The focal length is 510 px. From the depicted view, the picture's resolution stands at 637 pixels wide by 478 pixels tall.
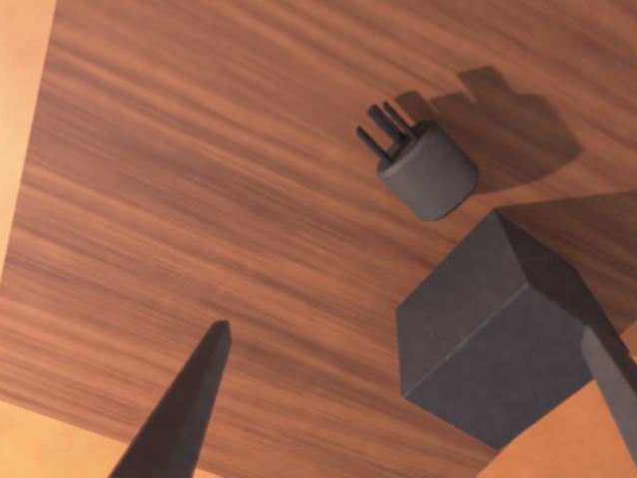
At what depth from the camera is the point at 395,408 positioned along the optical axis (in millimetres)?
269

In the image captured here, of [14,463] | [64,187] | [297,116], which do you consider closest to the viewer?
[297,116]

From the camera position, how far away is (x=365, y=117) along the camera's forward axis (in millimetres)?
194

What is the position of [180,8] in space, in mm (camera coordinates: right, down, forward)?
(-48, -81, 182)

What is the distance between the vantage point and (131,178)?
21.6cm

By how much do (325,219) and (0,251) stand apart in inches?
5.92

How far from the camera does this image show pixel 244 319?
0.248m

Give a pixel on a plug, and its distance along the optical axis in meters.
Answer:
(422,165), 0.173 meters

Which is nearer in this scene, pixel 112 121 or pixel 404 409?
pixel 112 121

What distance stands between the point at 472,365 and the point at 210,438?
0.581 ft

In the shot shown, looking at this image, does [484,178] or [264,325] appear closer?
[484,178]

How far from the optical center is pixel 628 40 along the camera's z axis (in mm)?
171

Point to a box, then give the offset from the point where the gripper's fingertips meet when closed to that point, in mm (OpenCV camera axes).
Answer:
[497, 334], offset (42, 12, 62)

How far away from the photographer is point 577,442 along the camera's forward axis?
0.271 metres

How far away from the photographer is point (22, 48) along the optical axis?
195 mm

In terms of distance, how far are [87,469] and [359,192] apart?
9.72 inches

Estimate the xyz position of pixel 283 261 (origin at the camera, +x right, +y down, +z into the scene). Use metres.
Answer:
(-0.016, 0.010, 0.230)

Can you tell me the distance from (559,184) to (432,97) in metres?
0.064

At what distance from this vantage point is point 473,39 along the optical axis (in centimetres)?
17.6
